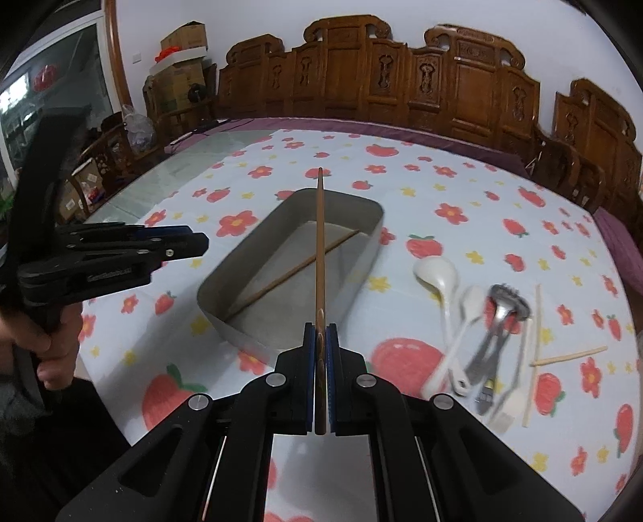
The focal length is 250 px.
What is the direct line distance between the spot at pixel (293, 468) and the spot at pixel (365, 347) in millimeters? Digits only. 127
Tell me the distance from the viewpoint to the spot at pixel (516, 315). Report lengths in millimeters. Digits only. 215
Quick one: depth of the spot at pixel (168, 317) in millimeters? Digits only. 252
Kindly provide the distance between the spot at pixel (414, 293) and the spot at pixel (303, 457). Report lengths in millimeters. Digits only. 196
